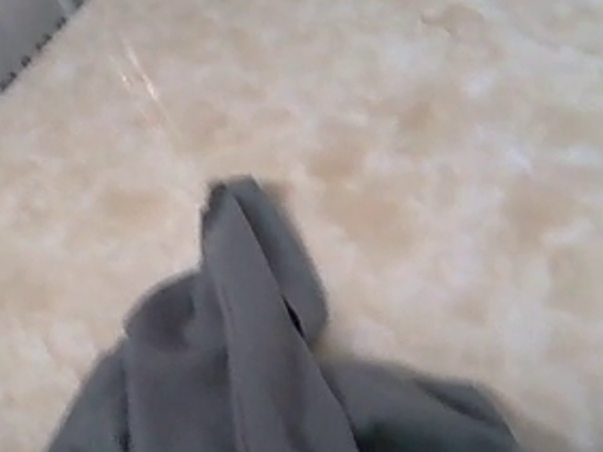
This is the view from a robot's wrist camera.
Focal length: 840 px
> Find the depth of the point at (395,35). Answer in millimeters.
About 617 millimetres
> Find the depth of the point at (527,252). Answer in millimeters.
About 454 millimetres
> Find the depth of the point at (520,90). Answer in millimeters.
About 542 millimetres
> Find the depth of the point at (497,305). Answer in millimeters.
About 437 millimetres
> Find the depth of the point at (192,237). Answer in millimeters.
About 538 millimetres
